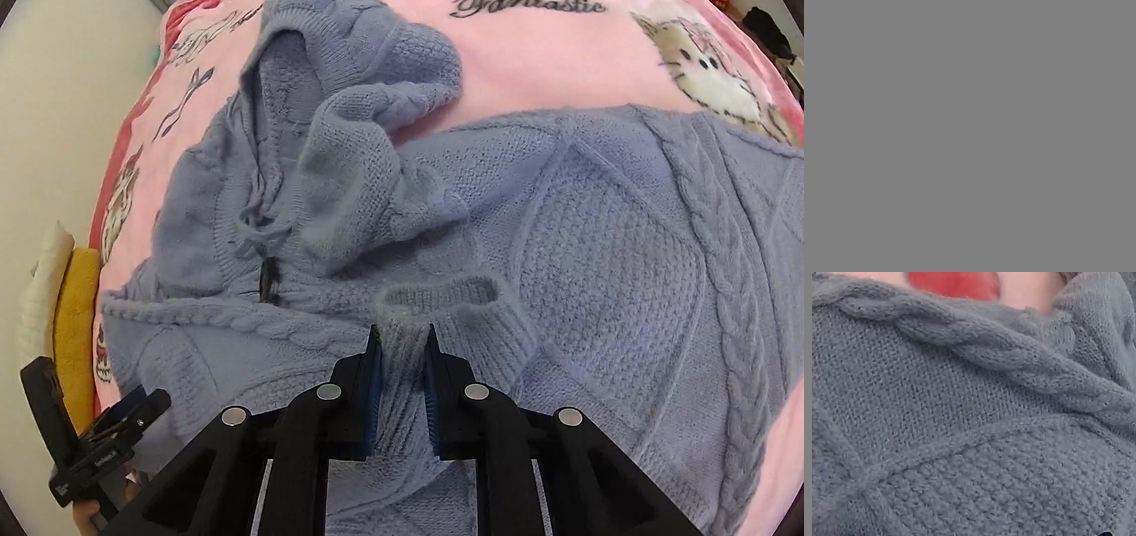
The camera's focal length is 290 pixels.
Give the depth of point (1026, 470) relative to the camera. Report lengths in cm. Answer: 11 centimetres
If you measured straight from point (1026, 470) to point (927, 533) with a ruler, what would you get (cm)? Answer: 5 centimetres
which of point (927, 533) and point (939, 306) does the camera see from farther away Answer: point (939, 306)
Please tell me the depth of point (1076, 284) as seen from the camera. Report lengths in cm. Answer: 17 centimetres
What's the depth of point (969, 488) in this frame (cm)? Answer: 10 centimetres
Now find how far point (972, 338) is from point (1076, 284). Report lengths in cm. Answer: 10 centimetres
